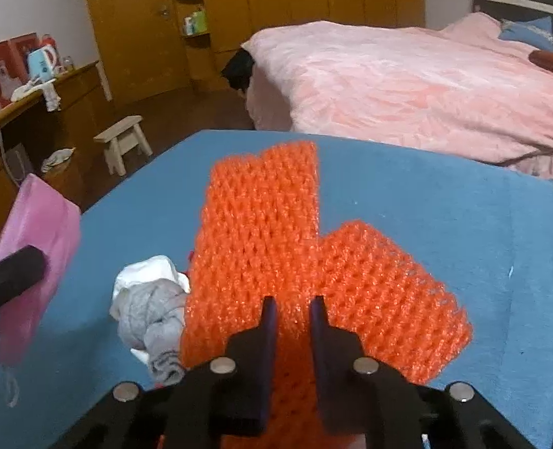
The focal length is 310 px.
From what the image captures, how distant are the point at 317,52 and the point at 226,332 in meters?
0.791

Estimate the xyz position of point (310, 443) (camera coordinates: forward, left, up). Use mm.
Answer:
(93, -11, -79)

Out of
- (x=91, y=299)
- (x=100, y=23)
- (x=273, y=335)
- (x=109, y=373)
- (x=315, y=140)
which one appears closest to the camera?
(x=273, y=335)

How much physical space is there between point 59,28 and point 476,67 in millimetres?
3375

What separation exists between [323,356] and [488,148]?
25.09 inches

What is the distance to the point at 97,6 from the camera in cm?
240.0

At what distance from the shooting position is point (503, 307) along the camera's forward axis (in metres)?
0.191

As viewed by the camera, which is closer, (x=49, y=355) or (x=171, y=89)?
(x=49, y=355)

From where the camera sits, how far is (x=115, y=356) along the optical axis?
212 mm

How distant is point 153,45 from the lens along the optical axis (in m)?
2.839

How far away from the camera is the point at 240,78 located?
1617mm

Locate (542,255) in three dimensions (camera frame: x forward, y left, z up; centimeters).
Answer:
(21.8, -25.4, -2.9)

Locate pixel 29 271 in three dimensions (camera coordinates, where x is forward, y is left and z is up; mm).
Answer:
(113, 118, -21)

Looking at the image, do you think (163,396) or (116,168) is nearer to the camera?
(163,396)

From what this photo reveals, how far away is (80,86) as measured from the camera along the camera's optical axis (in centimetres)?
154.9

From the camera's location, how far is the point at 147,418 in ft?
0.202

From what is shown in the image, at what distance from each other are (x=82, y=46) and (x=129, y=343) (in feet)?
11.970

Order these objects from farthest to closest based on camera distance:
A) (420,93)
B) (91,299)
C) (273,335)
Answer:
(420,93)
(91,299)
(273,335)

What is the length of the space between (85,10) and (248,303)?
394.3cm

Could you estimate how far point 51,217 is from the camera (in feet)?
0.419

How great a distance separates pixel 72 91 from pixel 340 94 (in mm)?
1699

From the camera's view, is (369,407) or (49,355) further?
(49,355)

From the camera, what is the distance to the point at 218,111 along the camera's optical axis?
2.274m
